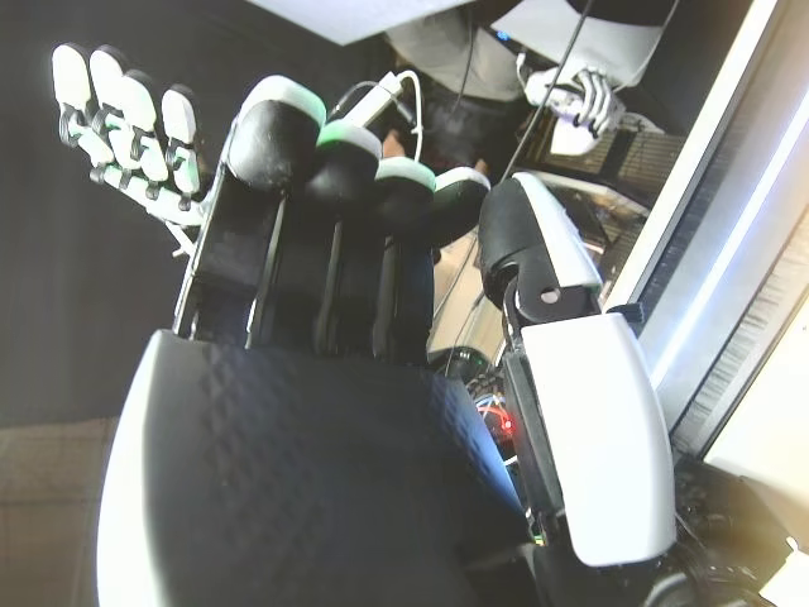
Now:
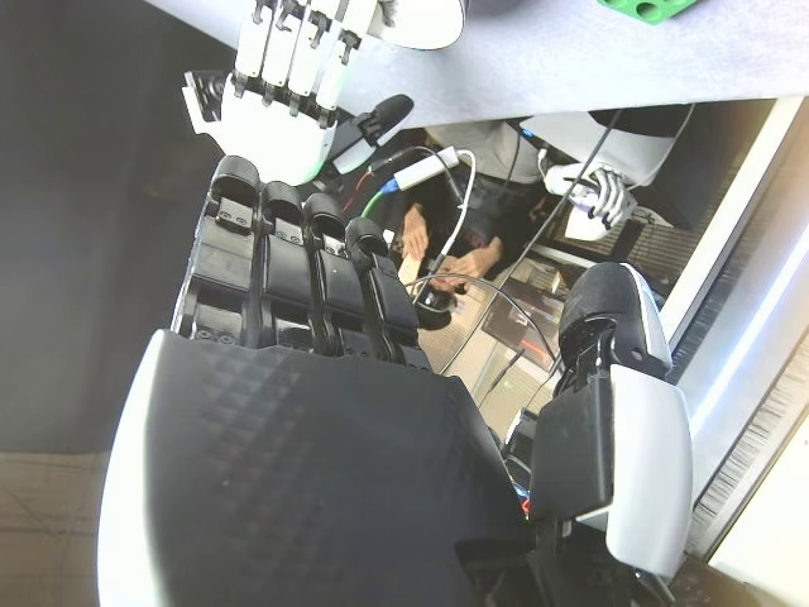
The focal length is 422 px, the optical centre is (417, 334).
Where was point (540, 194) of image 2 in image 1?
[524, 111]
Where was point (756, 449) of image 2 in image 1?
[752, 341]
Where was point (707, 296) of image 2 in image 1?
[698, 187]
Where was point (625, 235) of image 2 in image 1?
[615, 148]
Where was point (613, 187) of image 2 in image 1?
[598, 90]
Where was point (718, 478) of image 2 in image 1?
[713, 375]
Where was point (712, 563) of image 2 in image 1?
[707, 459]
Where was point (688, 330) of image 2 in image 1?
[679, 226]
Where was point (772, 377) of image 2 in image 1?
[770, 263]
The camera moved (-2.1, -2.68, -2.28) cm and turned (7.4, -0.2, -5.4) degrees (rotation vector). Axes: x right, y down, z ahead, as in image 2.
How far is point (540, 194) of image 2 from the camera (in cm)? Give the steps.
In image 1: (524, 111)
Lens distortion: small
Without the rotation = (524, 111) rotated by (-7.4, 0.2, 5.4) degrees = (537, 187)
Parallax in y = 187 − 194 = -7 px, too small to triangulate
Depth ≈ 173.6 cm
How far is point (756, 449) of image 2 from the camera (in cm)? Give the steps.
In image 1: (752, 341)
Lens distortion: too large to triangulate
Depth ≈ 39.1 cm
